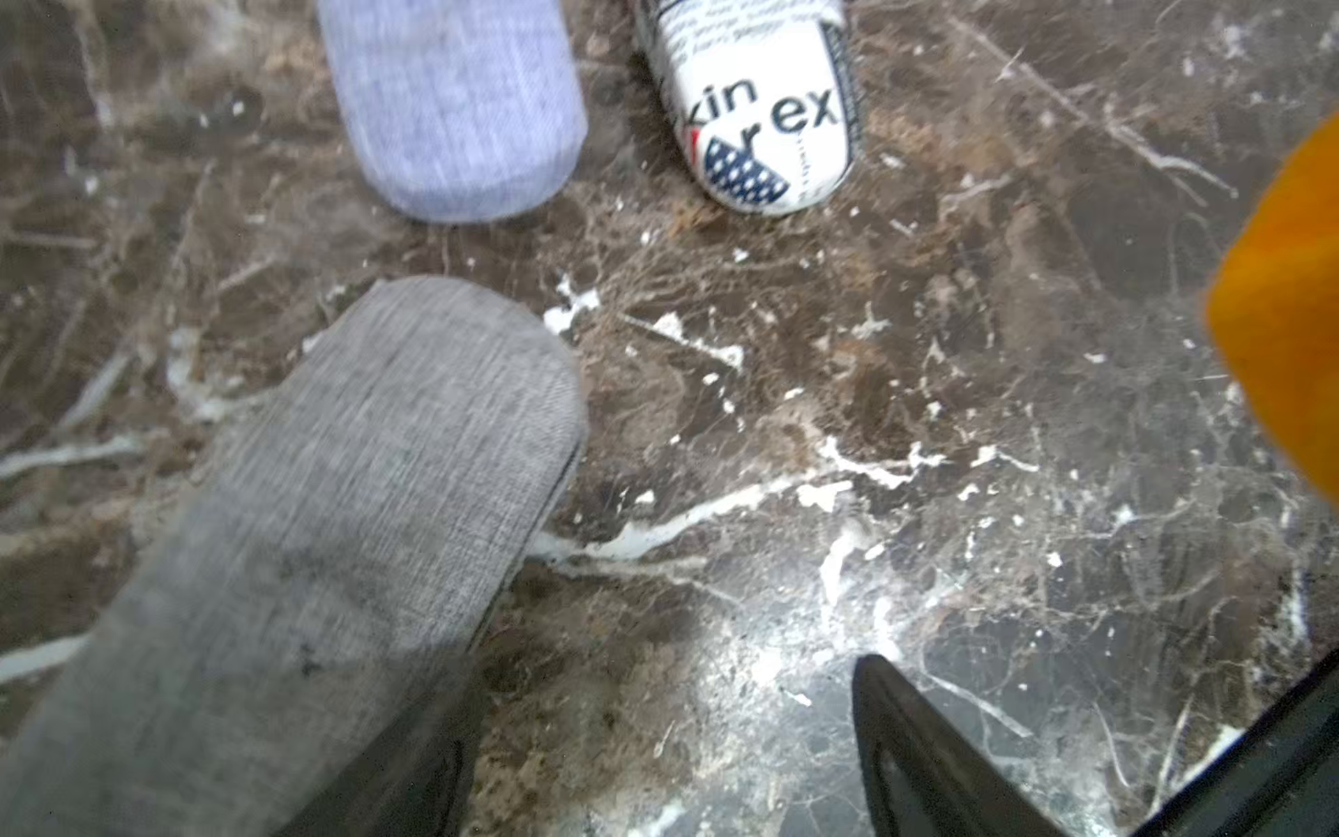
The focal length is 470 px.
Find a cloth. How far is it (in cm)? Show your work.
Location: (457, 88)
Opposite edges: (342, 111), (584, 111)
Span in the image = 584 - 342 = 242 px
Real span ≈ 5.8 cm
Distance = focal length · real span / span in the image = 470 · 5.8 / 242 = 11.3 cm
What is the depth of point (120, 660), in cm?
8.1
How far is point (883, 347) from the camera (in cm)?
17.0
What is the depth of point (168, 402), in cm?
11.8
